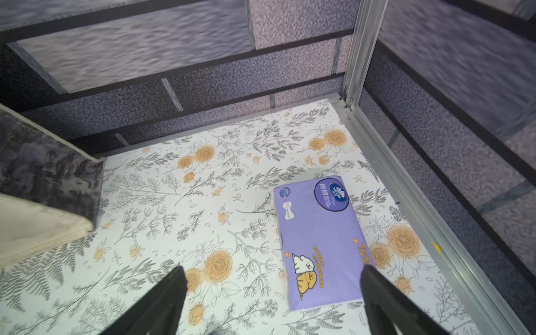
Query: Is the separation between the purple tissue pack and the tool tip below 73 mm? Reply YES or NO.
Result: NO
